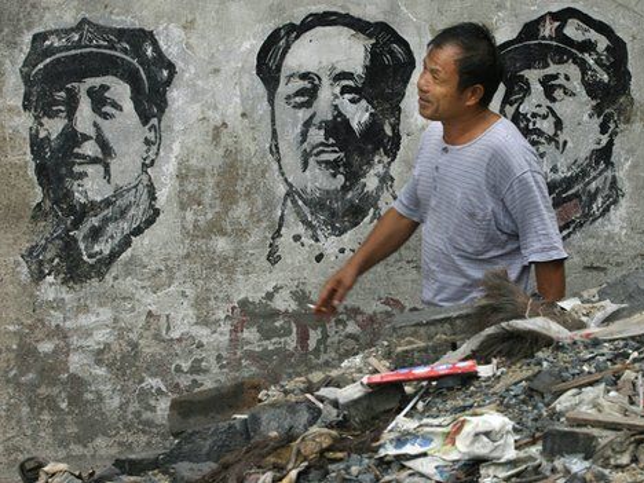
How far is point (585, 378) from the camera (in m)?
4.719
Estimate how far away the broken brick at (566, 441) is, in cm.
420.3
